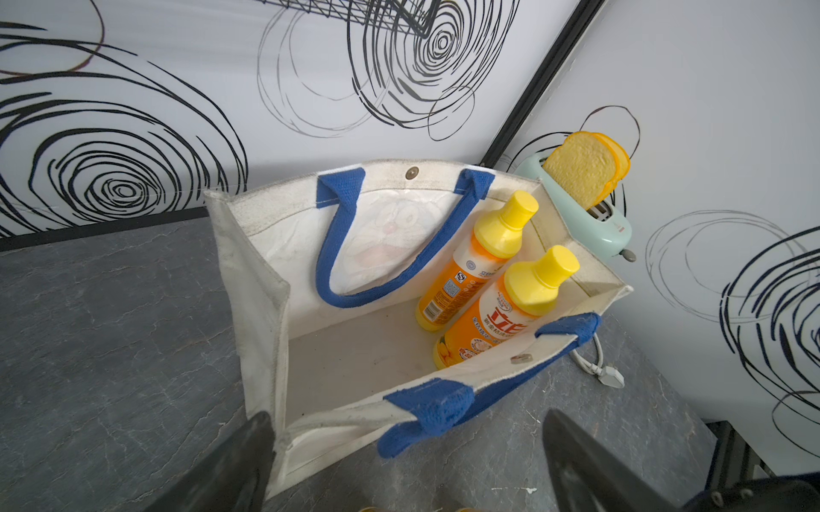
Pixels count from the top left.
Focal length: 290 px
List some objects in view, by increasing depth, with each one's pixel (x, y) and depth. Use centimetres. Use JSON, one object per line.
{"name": "orange bottle", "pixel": [527, 292], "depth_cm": 26.2}
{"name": "white tote bag", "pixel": [324, 274], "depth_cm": 26.6}
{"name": "orange bottle", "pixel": [496, 237], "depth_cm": 29.2}
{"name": "light green toaster", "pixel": [602, 228], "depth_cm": 47.1}
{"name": "bread slice", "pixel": [589, 166], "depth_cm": 47.1}

